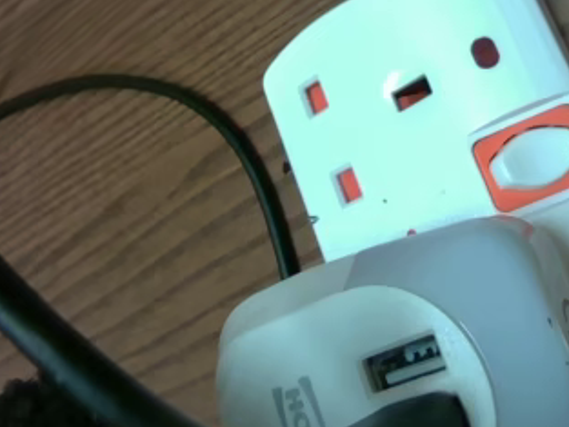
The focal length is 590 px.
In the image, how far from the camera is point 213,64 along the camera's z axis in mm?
190

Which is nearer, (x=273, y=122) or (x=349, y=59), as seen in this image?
(x=349, y=59)

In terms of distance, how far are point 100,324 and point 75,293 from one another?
0.057ft

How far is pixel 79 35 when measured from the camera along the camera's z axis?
232 mm

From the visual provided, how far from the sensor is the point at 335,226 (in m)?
0.133

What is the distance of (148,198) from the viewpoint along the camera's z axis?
209 mm

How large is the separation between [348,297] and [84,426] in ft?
0.154

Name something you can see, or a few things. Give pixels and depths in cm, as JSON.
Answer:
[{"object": "white adapter", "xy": [533, 322], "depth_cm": 7.7}, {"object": "socket", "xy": [442, 84], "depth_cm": 11.6}]

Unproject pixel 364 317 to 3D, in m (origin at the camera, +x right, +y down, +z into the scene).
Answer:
(0.013, 0.016, 0.091)

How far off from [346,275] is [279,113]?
58 mm

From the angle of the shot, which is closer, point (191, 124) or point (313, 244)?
point (313, 244)

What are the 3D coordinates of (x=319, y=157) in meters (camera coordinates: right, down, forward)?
(0.008, -0.013, 0.136)

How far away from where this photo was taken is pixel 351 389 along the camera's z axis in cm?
9.3

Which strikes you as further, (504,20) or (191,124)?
(191,124)

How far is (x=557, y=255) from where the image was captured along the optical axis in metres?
0.093

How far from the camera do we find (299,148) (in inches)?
5.49

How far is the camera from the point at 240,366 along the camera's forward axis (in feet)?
0.350

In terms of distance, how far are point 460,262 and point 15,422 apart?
0.205ft
